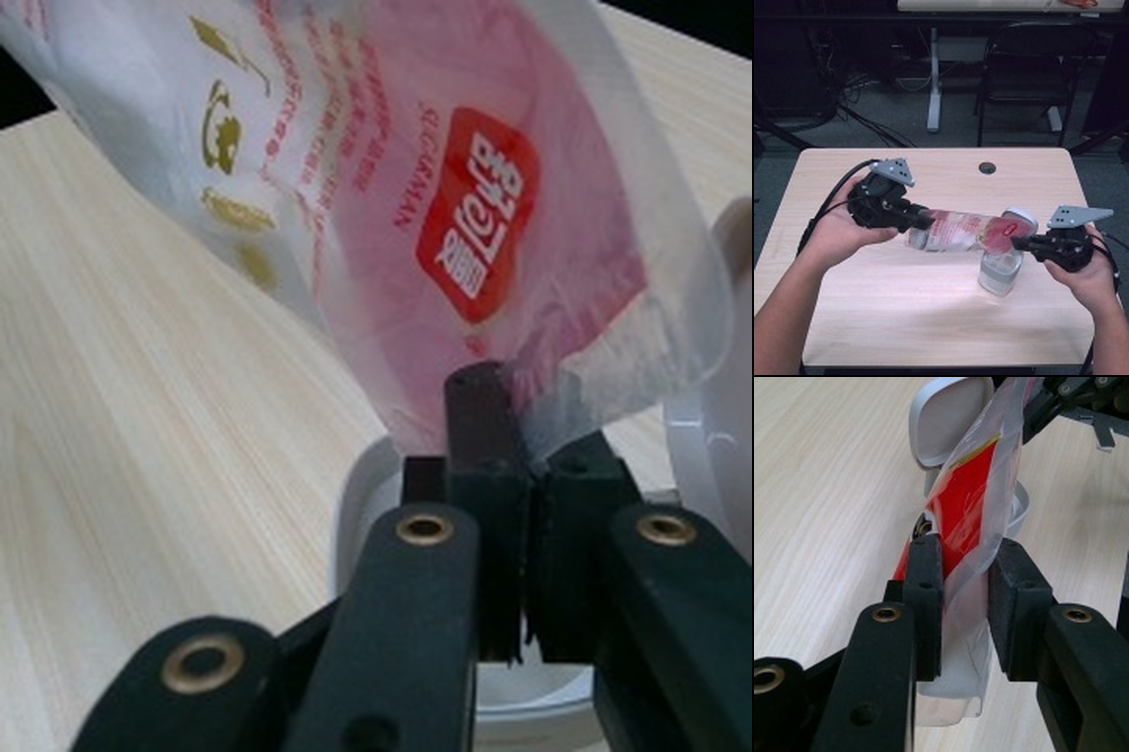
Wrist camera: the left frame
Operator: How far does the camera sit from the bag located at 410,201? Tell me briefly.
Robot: From the viewpoint of this photo, the bag located at 410,201 is 12.2 cm away.
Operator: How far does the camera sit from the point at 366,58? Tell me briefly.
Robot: From the viewpoint of this photo, the point at 366,58 is 11.0 cm away.
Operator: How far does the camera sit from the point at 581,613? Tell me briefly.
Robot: From the viewpoint of this photo, the point at 581,613 is 7.6 cm away.
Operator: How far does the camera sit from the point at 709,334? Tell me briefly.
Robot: From the viewpoint of this photo, the point at 709,334 is 7.7 cm away.
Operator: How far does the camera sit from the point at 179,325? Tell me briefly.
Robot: From the viewpoint of this photo, the point at 179,325 is 37.9 cm away.
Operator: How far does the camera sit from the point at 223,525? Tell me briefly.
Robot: From the viewpoint of this photo, the point at 223,525 is 29.4 cm away.
